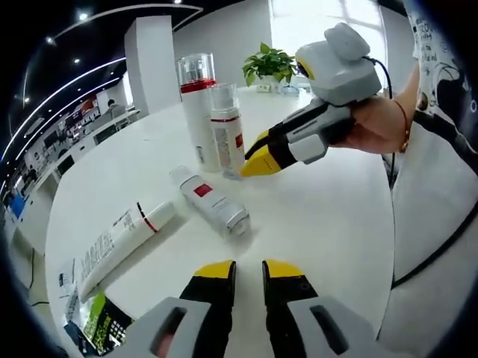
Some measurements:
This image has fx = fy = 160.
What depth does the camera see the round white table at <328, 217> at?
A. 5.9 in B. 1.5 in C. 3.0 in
A
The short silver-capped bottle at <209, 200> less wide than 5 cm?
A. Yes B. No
A
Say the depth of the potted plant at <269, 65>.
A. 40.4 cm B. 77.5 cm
B
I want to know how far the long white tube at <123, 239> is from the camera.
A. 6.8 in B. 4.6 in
B
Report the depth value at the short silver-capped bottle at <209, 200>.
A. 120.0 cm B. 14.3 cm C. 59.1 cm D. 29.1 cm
B
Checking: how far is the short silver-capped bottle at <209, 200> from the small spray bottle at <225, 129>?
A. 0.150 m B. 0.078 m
B
